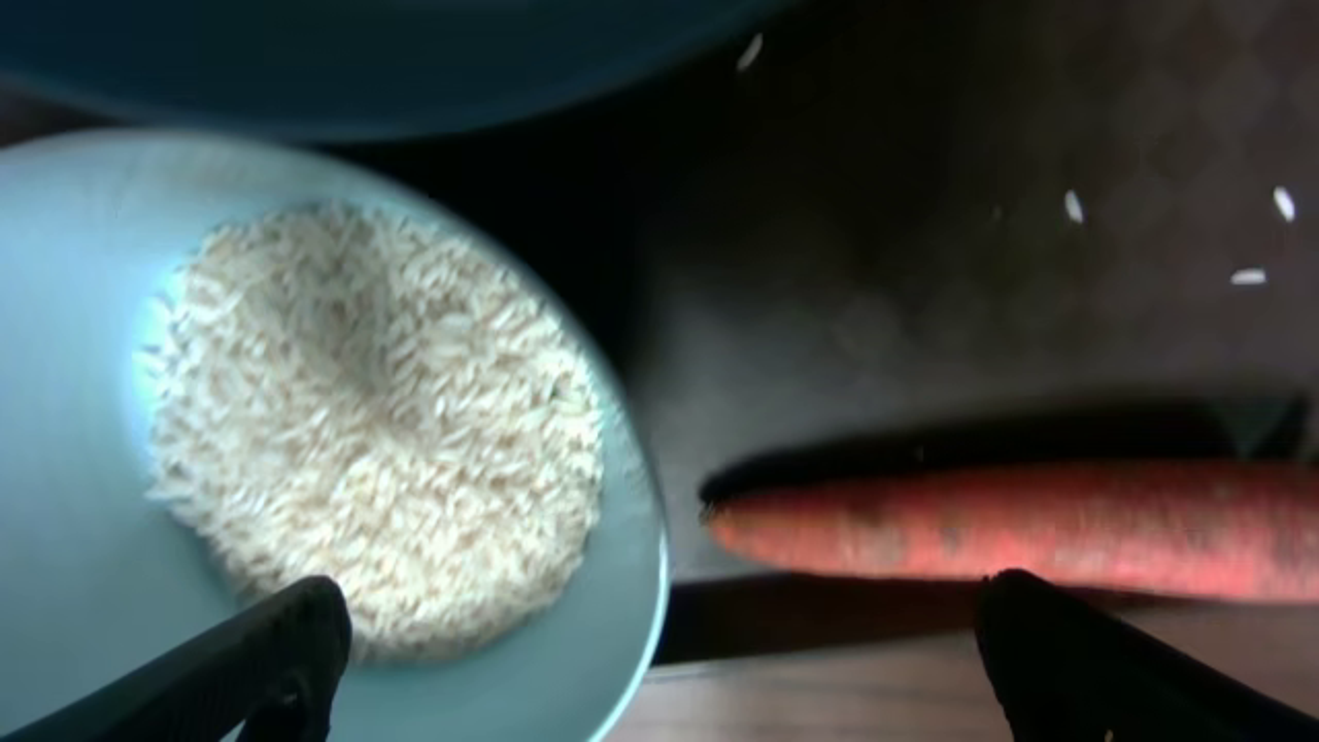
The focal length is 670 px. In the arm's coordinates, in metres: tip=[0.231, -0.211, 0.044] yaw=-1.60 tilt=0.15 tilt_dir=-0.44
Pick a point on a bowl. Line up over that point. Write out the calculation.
Bowl: pixel (75, 326)
Where the gripper would land: (645, 454)
Error right in the picture ≈ -0.101 m
Error up in the picture ≈ 0.033 m
Picture right, in the arm's axes = (cos(yaw), sin(yaw)) = (cos(-1.60), sin(-1.60)) = (-0.029, -1.000)
Picture up, in the arm's axes = (-sin(yaw), cos(yaw)) = (1.000, -0.029)
Move = error right × picture right + error up × picture up = -0.101 × (-0.029, -1.000) + 0.033 × (1.000, -0.029) = (0.036, 0.100) m
Goal = tip + move = (0.231, -0.211) + (0.036, 0.100) = (0.267, -0.111) m
Length of the move = √(0.036² + 0.100²) = 0.106 m
Already lined up (within 0.02 m)? 0.106 ≥ 0.02, so no
